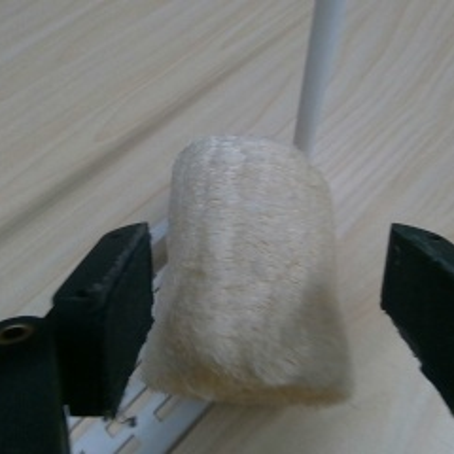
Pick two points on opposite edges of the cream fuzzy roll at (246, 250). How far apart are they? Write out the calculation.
Physical size ≈ 8.1 cm
Edges: (246, 137), (246, 403)
Apparent size = 403 - 137 = 266 px
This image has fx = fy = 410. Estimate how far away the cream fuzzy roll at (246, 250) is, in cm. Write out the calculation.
Depth = focal length * physical size / apparent size = 410 * 8.1 / 266 = 12.5 cm
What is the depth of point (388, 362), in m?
0.163
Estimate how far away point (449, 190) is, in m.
0.203
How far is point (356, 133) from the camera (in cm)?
22.1
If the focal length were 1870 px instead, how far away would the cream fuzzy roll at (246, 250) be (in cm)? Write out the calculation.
Depth = focal length * physical size / apparent size = 1870 * 8.1 / 266 = 56.9 cm
